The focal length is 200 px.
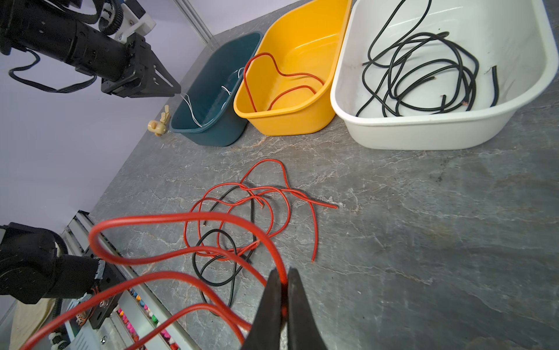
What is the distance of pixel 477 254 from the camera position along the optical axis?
0.156 metres

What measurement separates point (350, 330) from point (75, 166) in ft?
2.503

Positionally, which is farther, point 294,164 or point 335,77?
point 294,164

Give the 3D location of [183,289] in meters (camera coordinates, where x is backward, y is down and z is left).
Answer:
(-0.275, 0.159, 0.140)

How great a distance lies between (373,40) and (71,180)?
0.809m

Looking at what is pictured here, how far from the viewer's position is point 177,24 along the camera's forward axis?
2.388 ft

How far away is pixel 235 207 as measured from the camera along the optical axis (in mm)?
301

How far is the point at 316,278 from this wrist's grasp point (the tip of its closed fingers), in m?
0.127

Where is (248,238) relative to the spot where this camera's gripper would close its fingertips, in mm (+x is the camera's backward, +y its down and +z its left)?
(-168, 38, 44)

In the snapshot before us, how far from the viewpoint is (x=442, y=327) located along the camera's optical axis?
0.147 m

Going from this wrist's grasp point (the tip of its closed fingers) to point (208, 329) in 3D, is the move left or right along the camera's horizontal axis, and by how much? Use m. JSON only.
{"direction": "left", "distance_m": 0.087}

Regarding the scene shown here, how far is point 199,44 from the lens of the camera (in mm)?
800

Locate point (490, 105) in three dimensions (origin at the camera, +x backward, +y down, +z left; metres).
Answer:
(-0.194, -0.058, -0.206)

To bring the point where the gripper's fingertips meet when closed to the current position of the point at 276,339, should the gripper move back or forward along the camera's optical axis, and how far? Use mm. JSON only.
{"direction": "back", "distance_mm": 36}

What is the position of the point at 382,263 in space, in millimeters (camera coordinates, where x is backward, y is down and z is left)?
(-183, 83, -93)

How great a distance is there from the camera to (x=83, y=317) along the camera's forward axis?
0.333 m

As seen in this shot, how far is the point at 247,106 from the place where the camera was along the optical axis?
0.331 m

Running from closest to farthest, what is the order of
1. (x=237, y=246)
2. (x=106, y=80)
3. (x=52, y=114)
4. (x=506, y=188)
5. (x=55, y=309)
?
(x=506, y=188) < (x=237, y=246) < (x=106, y=80) < (x=55, y=309) < (x=52, y=114)

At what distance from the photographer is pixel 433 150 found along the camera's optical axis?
20.7cm

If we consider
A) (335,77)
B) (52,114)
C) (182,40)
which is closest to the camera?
(335,77)

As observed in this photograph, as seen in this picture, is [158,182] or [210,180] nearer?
[210,180]

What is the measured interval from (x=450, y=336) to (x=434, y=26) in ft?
1.129

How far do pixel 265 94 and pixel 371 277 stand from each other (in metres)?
0.317

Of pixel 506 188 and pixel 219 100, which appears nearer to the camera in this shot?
pixel 506 188

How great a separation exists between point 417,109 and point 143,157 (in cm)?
62.9

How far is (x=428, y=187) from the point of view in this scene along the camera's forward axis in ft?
0.635

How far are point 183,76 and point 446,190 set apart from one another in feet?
2.836
